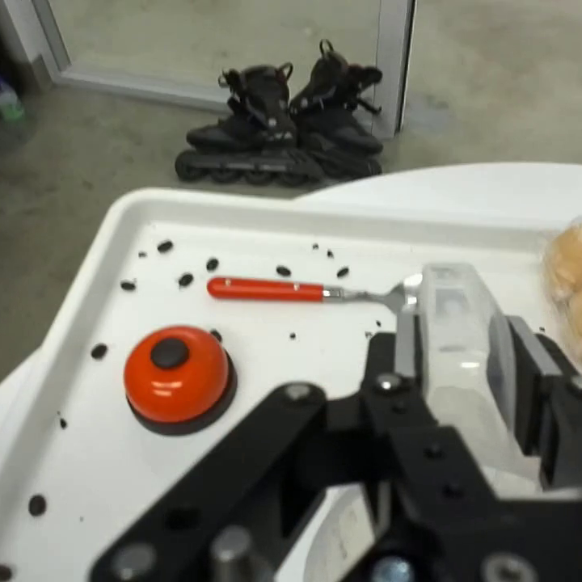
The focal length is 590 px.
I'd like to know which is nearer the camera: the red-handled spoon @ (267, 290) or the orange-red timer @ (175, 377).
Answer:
orange-red timer
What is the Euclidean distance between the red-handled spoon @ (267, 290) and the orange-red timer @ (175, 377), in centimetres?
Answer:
10.5
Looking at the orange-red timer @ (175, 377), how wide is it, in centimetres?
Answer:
6.2
